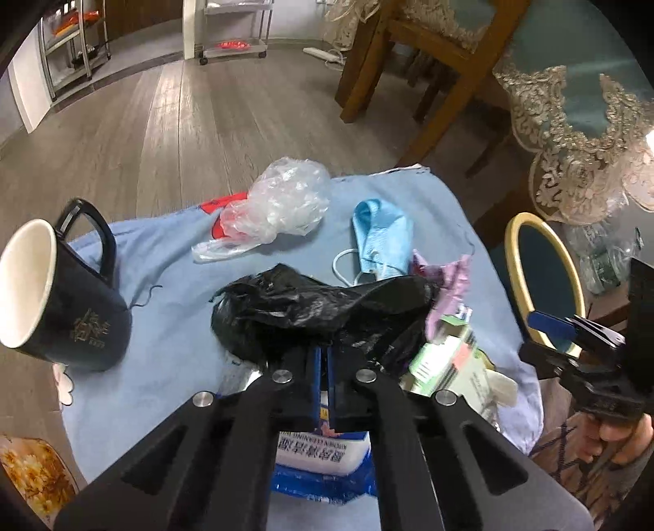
Find the distance between the point at <509, 366> and the camera. Answer in a sentence.
The point at <509, 366> is at a depth of 21.5 centimetres.
Please estimate how far the point at <277, 400> lies from the point at <269, 68>. Answer in a sentence.
The distance separating the point at <277, 400> and the point at <269, 68> is roughly 125.6 centimetres.
Next, the distance between the point at <198, 135> and the point at <407, 263>. Answer in a sentence.
From the point at <198, 135> to the point at <407, 263> it is 68.0 centimetres.
Compare the depth of the point at <277, 400> and the point at <400, 274>. Which is farther? Answer in a sentence.
Of the point at <277, 400> and the point at <400, 274>, the one farther from the camera is the point at <400, 274>.
I'm trying to tell which is farther from the camera, the point at <451, 210> or the point at <407, 263>. Answer in a sentence.
Between the point at <451, 210> and the point at <407, 263>, the greater distance from the camera belongs to the point at <451, 210>.
Estimate depth: the point at <269, 68>. Answer in a sentence.
The point at <269, 68> sits 85.6 centimetres from the camera.
